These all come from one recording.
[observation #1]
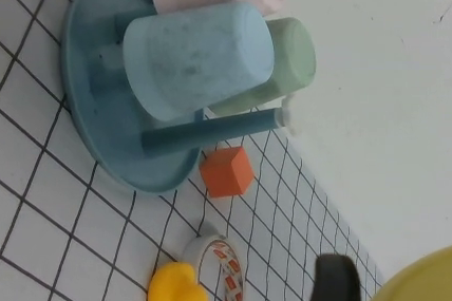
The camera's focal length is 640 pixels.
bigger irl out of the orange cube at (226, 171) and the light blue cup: the light blue cup
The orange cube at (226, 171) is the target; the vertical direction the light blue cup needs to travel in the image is down.
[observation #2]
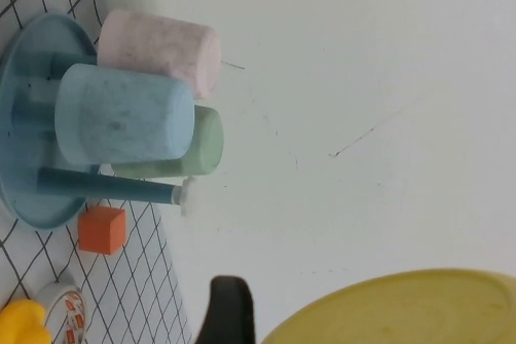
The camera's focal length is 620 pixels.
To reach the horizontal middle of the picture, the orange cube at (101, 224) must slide right.
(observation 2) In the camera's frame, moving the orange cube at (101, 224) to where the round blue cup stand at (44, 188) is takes 35 mm left, 35 mm up and 72 mm back.
